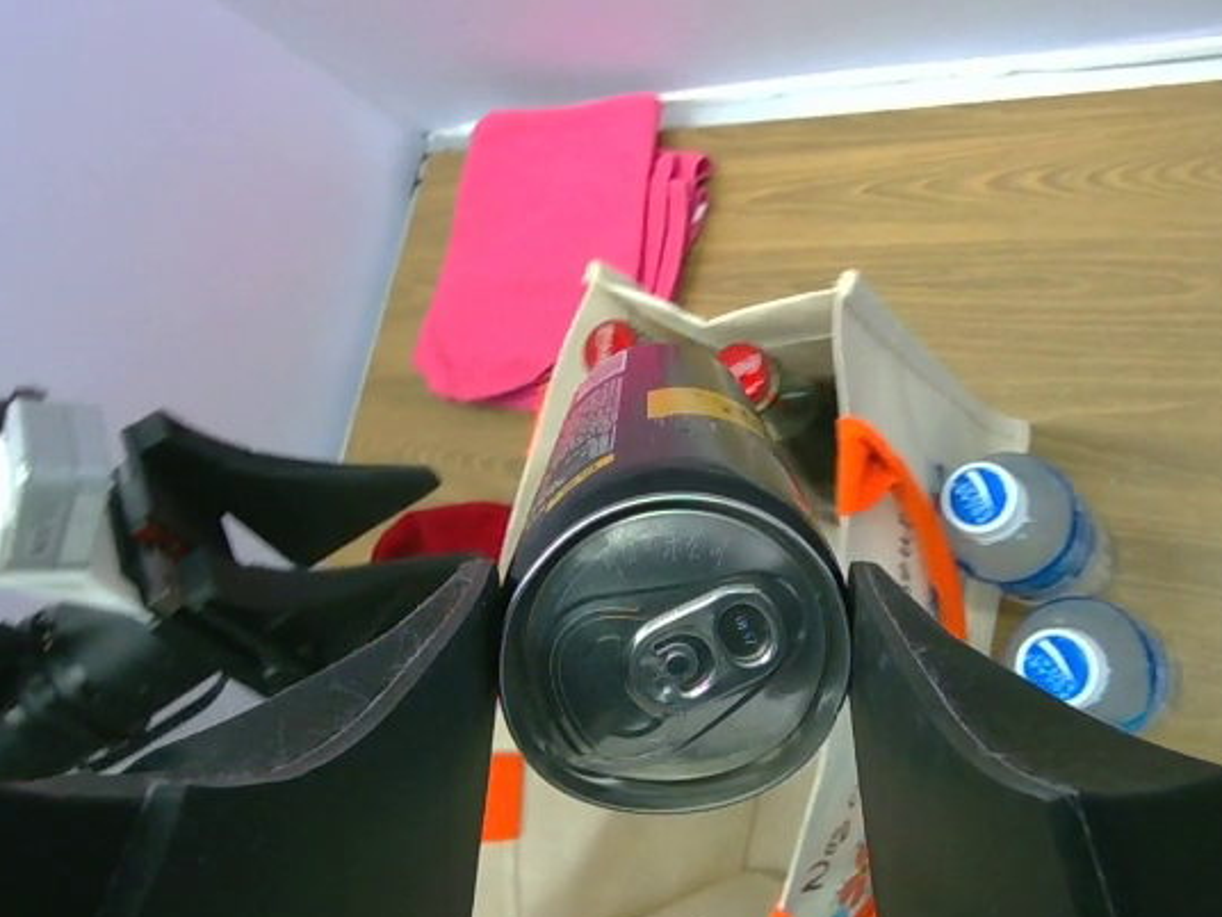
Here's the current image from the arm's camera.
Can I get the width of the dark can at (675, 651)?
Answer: It measures about 4.8 centimeters.
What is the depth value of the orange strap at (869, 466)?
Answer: That's 34.0 centimeters.
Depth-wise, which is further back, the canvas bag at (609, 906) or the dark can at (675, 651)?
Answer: It's the canvas bag.
